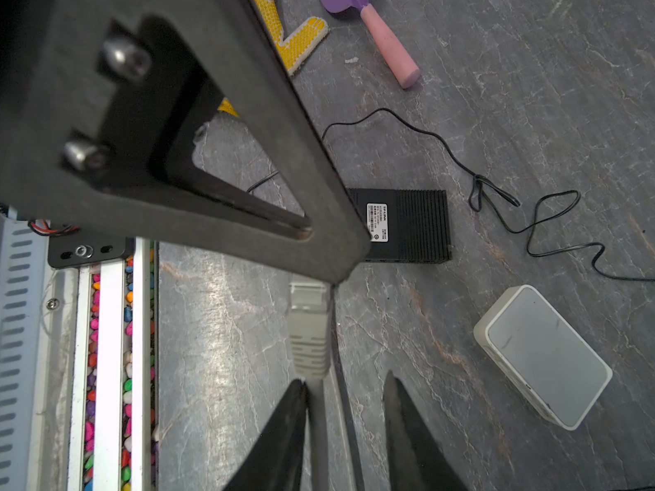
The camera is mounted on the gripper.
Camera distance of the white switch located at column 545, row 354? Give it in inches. 9.5 in
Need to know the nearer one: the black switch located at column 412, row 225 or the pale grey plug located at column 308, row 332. the pale grey plug
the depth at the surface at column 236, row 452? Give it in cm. 24.8 cm
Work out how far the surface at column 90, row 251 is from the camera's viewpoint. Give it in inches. 11.0 in
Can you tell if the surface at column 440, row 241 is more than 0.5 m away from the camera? no
